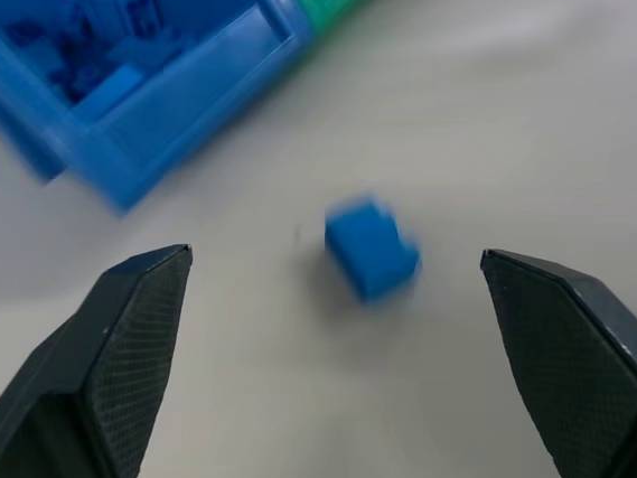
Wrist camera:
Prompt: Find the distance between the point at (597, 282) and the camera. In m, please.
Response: roughly 0.075 m

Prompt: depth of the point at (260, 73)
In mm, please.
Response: roughly 182 mm

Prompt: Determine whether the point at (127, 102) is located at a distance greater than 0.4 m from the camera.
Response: no

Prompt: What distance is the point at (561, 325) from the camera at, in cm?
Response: roughly 7.3 cm

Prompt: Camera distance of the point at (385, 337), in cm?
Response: roughly 14.7 cm

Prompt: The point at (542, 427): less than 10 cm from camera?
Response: yes

